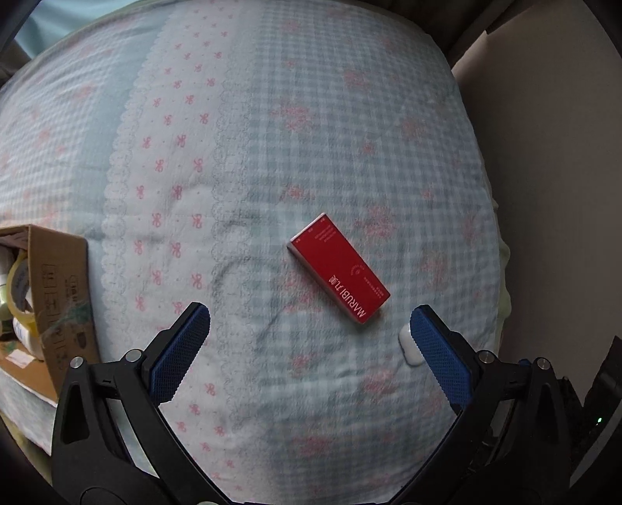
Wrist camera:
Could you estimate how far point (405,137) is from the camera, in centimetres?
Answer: 29.6 cm
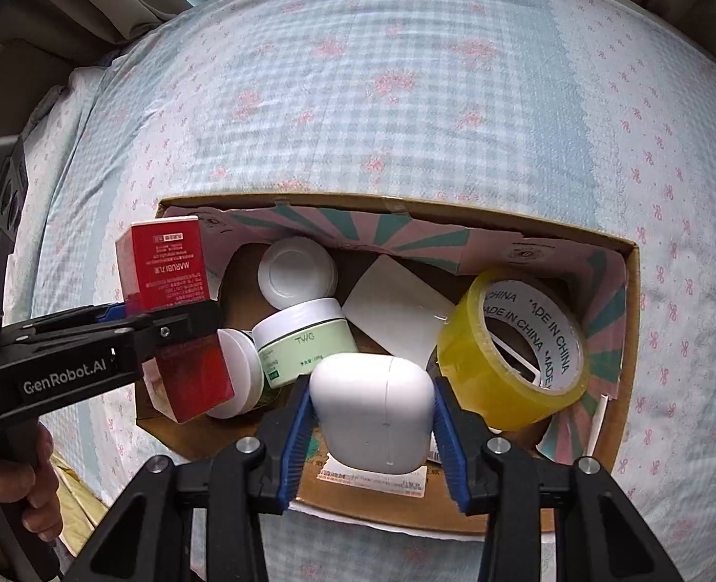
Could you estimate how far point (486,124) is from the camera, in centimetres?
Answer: 24.1 cm
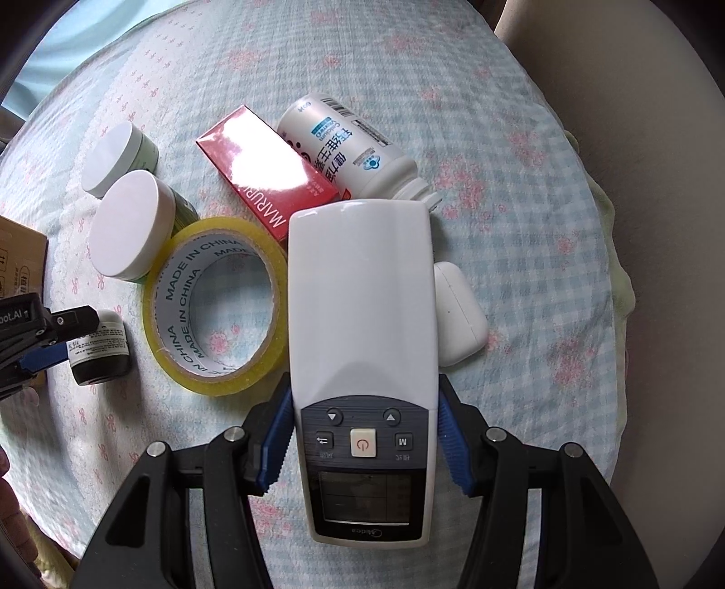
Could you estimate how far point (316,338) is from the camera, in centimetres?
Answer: 10.0 cm
